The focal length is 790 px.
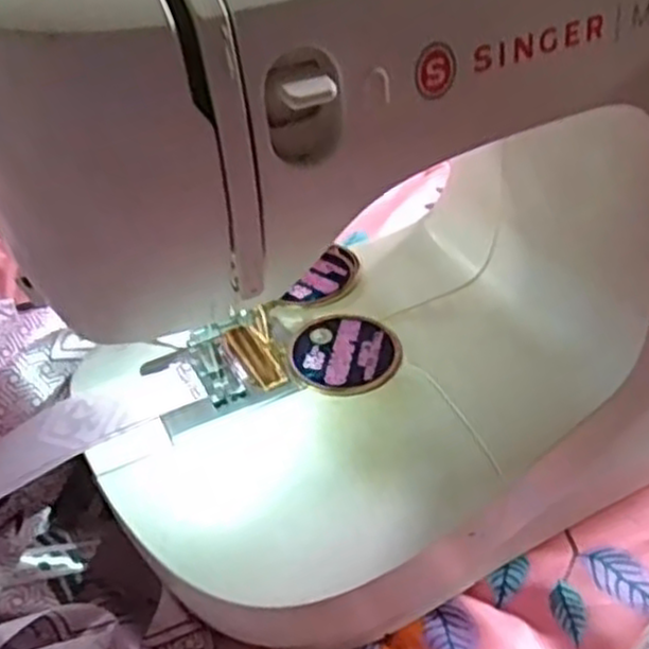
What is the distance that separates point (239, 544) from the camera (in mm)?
300

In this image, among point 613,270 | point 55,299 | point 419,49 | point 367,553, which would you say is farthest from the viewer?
point 613,270

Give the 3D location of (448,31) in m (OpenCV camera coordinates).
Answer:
(0.037, -0.086, 0.234)

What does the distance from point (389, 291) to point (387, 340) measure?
1.54 inches

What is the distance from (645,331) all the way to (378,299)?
0.128m

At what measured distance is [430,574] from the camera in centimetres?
35.2

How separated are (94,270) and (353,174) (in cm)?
9.1

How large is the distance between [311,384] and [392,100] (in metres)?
0.148

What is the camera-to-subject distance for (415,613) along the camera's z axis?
34.9 cm

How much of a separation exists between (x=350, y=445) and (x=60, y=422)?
0.123m

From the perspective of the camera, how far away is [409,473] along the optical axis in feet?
1.044

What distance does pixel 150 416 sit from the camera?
34.7 centimetres

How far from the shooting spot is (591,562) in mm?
354

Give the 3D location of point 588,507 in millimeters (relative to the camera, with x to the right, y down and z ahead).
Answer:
(130, 90, 378)

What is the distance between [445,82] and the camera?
24.0 cm

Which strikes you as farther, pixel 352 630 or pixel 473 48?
pixel 352 630

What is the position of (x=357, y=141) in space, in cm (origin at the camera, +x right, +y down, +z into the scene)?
(1.1, -5.5, 24.0)

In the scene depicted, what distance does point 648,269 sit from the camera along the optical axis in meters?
0.323

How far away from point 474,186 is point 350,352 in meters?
0.108

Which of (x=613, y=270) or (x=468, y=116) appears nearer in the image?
(x=468, y=116)

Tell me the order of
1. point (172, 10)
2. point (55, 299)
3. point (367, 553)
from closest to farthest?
point (172, 10)
point (55, 299)
point (367, 553)

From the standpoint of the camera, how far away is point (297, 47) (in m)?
0.217

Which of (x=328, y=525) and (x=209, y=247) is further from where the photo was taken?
(x=328, y=525)
